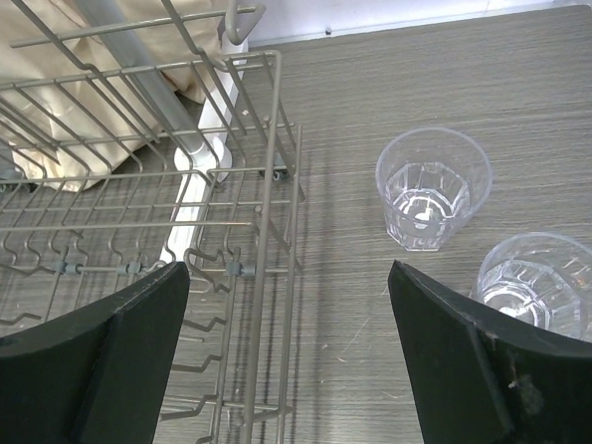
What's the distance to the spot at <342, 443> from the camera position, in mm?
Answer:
Approximately 308 mm.
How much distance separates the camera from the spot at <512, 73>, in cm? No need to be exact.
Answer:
Approximately 41 cm.
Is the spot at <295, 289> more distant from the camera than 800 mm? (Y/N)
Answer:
N.
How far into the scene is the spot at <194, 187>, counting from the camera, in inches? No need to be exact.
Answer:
Approximately 16 in.
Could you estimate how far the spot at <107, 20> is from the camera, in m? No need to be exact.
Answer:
Approximately 0.25 m.
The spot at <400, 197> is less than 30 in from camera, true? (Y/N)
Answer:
Y.
